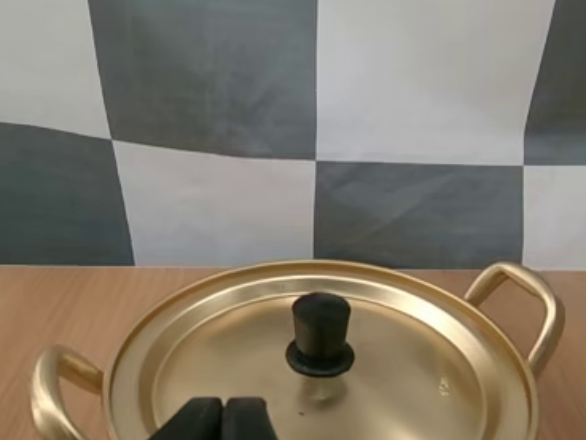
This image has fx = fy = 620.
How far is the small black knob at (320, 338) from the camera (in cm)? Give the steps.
Physical size ≈ 3.4 cm
Endpoints: (320, 292), (320, 377)
Apparent size = 377 − 292 = 85 px
Depth = focal length × physical size ÷ apparent size = 620 × 3.4 ÷ 85 = 24.8 cm
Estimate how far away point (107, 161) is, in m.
0.478
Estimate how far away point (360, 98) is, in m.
0.438
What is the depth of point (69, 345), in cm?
37.8
